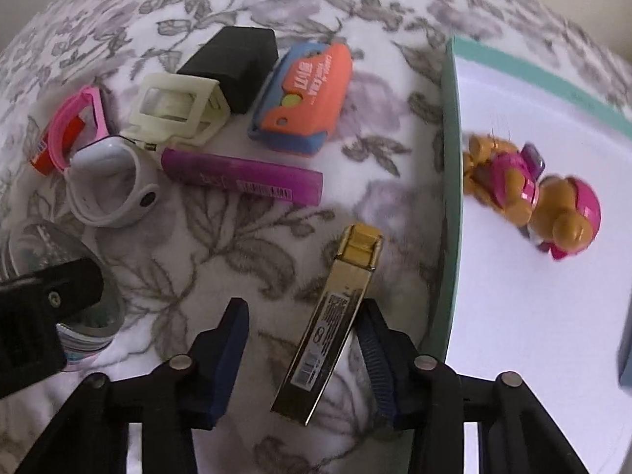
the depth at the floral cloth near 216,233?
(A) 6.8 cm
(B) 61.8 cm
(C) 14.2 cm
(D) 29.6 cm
C
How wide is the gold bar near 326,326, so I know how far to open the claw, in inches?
0.6 in
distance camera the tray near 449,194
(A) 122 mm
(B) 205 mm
A
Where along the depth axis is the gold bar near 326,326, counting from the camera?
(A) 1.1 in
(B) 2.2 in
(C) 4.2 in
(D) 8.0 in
C
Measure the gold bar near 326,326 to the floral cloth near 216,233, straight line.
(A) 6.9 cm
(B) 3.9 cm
A
